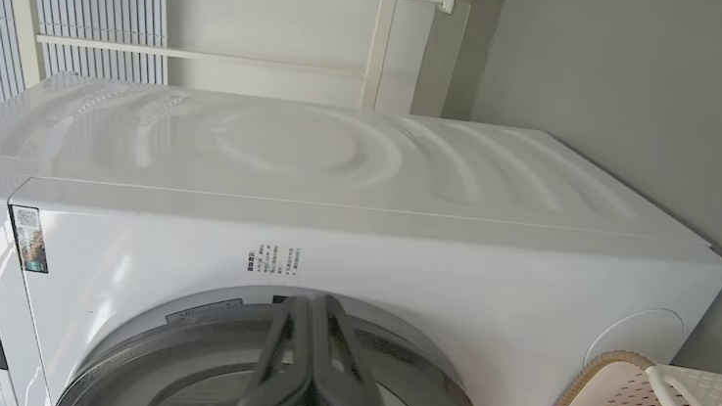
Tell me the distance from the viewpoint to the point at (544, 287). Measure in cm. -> 48.6 centimeters
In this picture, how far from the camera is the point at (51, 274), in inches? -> 15.9 inches
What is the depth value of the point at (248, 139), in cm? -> 61.1 centimeters
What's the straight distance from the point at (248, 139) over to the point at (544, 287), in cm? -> 37.9 centimeters
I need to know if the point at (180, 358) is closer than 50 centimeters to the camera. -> Yes
